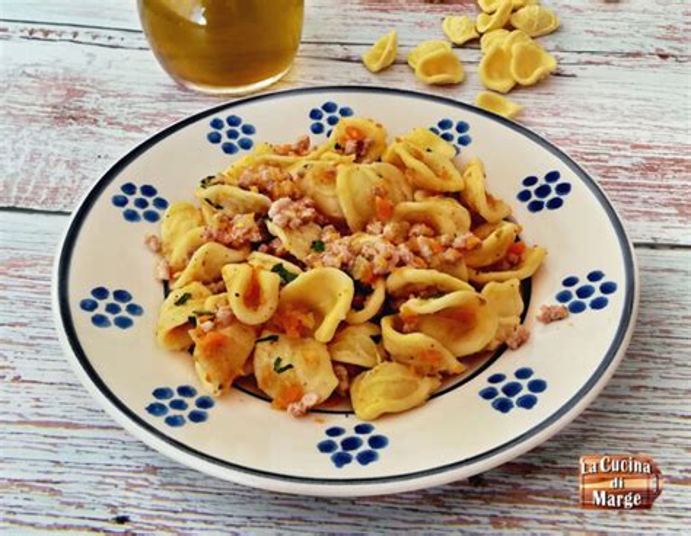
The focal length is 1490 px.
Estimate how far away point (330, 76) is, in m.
0.835
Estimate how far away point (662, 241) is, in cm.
71.3
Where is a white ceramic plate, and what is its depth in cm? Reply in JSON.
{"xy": [334, 437], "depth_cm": 56.8}
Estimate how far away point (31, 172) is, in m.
0.766
